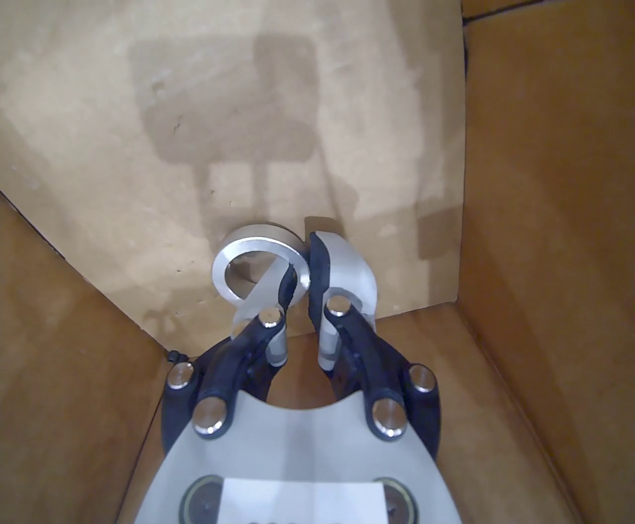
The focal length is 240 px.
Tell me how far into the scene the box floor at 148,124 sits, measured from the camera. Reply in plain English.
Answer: The z-distance from the camera to the box floor at 148,124 is 0.09 m.
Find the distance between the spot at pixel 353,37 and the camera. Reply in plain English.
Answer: The camera depth at the spot at pixel 353,37 is 0.08 m.
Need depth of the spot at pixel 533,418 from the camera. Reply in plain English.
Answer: The depth of the spot at pixel 533,418 is 0.09 m.
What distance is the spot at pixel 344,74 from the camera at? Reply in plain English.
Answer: The camera sees the spot at pixel 344,74 at a depth of 0.08 m.
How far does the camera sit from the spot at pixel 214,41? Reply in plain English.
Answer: By my estimate, the spot at pixel 214,41 is 0.08 m from the camera.
